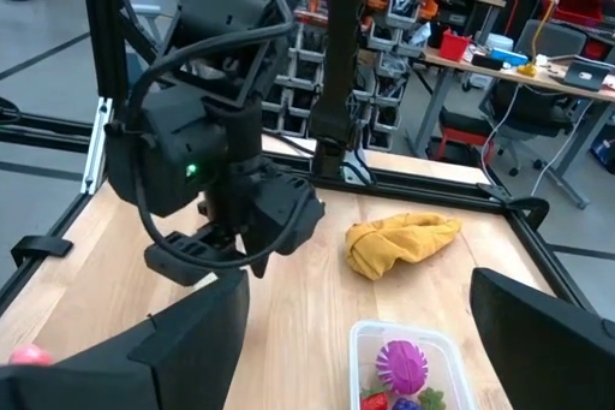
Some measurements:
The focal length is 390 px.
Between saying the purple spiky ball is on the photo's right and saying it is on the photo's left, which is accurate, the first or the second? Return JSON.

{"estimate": "the first"}

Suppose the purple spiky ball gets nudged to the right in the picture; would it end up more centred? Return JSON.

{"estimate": "no"}

